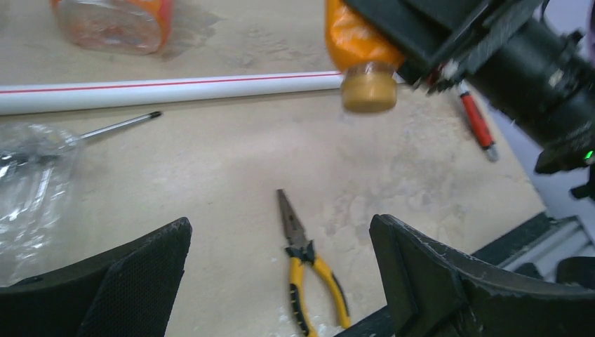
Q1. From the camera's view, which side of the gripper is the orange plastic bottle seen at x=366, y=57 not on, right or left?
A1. Left

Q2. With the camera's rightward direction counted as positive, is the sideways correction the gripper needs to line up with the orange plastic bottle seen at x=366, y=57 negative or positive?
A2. Positive

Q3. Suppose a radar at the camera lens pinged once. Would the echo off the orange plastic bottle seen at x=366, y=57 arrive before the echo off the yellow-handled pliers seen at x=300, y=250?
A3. Yes

